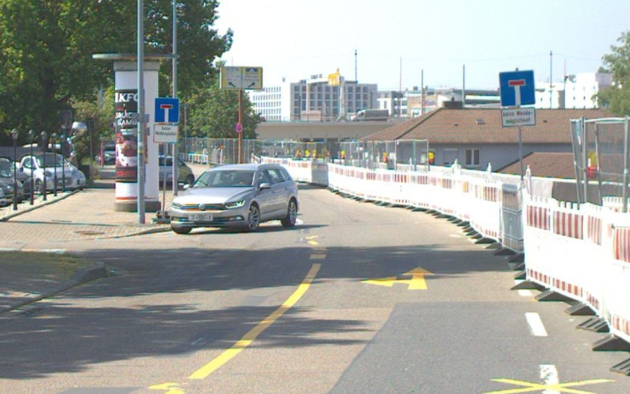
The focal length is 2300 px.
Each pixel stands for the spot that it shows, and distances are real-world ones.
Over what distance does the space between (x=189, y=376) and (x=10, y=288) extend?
11739 millimetres

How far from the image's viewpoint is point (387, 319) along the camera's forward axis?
886 inches

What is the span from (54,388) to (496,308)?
30.1ft

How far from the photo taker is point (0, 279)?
29.4 meters

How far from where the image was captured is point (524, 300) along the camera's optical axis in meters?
25.6

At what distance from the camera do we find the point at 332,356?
18414 mm

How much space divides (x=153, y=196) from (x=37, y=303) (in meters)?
36.7

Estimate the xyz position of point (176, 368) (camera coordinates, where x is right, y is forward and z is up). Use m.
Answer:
(-1.06, 17.63, -1.31)

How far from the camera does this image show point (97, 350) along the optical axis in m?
19.4

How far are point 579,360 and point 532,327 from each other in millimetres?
3028

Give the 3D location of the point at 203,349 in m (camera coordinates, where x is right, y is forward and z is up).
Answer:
(-0.93, 19.17, -1.26)

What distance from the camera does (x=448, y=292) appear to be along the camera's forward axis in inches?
1069

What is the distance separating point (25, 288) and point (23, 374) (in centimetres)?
1128

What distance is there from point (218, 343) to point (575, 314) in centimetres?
479

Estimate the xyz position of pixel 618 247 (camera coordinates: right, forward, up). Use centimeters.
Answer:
(280, 2150, -46)

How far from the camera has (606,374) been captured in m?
16.9

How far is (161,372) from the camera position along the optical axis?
1724 centimetres

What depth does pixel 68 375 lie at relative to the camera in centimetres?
1713
